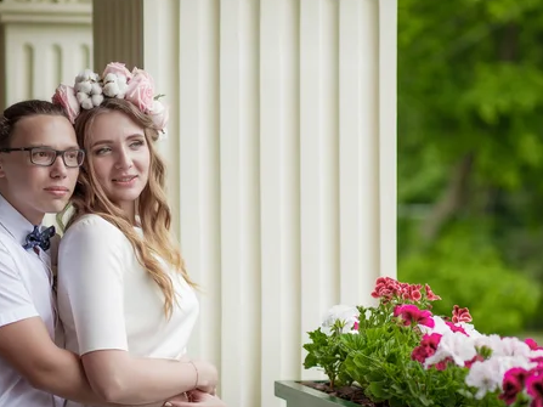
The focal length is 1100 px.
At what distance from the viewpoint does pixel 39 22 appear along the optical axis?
587 centimetres

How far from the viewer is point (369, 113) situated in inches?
140

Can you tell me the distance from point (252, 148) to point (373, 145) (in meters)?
0.40

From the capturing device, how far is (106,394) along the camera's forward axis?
2.58 metres

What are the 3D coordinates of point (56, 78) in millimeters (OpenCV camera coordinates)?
(-1165, -678, 5936)

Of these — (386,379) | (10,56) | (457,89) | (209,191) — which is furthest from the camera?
(457,89)

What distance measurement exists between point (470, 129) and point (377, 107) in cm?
824

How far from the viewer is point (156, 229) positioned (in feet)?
9.67

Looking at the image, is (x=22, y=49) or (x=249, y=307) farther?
(x=22, y=49)

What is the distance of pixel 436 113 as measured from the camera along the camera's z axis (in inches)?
475

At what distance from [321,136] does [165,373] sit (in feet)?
3.64

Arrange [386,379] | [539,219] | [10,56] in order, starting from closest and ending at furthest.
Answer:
[386,379], [10,56], [539,219]

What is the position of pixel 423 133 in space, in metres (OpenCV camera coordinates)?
(1.70, -0.79, 12.29)

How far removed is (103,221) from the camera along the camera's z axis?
268 centimetres

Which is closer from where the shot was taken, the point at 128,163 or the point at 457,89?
the point at 128,163

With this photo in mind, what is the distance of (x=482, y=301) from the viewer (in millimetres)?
10890

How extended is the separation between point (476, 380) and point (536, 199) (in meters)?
13.7

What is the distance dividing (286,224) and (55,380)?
1123 millimetres

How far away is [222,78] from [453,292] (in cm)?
806

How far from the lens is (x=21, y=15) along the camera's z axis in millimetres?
5781

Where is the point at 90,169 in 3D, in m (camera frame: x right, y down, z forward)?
(-0.47, -0.09, 2.83)

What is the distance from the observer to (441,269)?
1136 cm

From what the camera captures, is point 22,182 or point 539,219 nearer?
point 22,182
